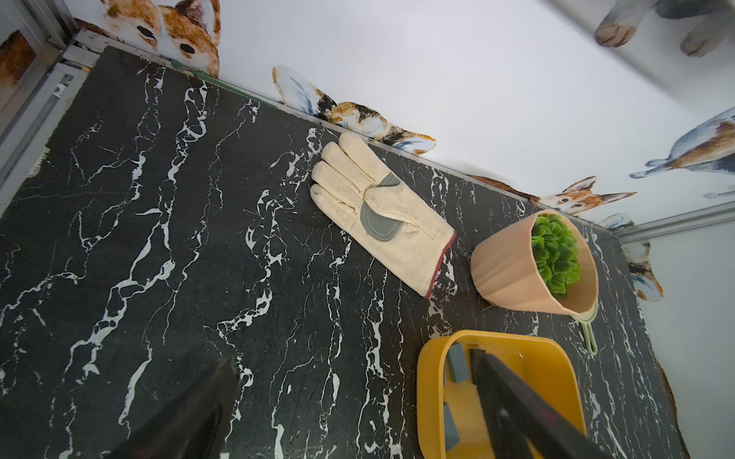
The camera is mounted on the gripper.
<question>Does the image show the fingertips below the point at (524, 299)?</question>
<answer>yes</answer>
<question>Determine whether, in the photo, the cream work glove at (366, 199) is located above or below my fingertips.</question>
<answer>above</answer>
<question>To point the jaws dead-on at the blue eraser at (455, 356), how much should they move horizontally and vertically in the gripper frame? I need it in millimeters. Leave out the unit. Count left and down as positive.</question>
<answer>-137, 234</answer>
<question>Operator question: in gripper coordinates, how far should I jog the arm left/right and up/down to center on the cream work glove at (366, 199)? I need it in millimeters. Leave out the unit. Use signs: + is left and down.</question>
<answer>-10, 54</answer>
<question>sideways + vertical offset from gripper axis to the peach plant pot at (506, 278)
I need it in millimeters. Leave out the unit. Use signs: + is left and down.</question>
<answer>-208, 139</answer>
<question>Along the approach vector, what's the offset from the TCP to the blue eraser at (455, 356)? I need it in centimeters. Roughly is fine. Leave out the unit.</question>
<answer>18</answer>
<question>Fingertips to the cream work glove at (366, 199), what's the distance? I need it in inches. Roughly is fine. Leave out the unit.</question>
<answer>12</answer>
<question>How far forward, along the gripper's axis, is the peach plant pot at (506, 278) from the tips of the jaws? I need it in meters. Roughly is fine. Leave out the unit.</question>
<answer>0.23</answer>
